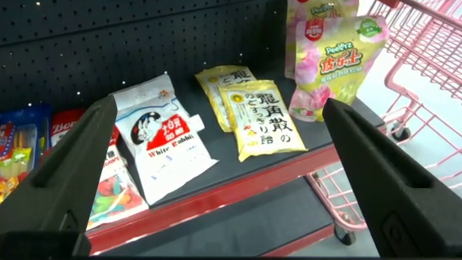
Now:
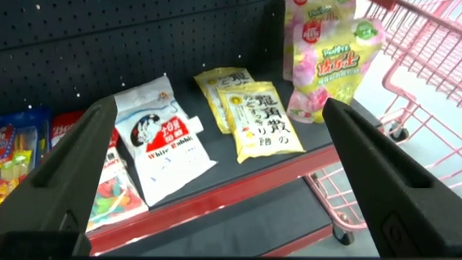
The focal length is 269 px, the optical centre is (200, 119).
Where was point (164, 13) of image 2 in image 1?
[165, 10]
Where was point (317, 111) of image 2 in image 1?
[319, 110]
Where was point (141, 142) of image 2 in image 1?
[141, 140]
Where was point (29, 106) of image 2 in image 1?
[29, 104]
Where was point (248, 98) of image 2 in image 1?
[250, 96]
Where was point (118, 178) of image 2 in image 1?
[118, 176]
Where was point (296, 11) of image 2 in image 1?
[298, 9]
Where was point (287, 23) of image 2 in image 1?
[289, 21]
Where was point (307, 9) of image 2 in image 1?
[310, 6]
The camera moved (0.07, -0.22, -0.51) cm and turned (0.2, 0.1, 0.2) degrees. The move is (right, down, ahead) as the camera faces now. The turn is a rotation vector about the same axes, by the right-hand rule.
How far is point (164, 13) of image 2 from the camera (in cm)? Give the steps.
Match in image 1: (165, 10)
Lens distortion: small
Corrected for the turn = (165, 10) rotated by (-0.2, -0.1, -0.2) degrees = (164, 11)
Parallax in y = 11 − 13 = -2 px, too small to triangulate
Depth by eye ≈ 52.6 cm
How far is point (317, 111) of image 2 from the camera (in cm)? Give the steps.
Match in image 1: (319, 110)
Lens distortion: small
Corrected for the turn = (319, 110) rotated by (-0.2, -0.1, -0.2) degrees = (318, 111)
Parallax in x = 318 − 317 = 1 px, too small to triangulate
Depth by eye ≈ 54.0 cm
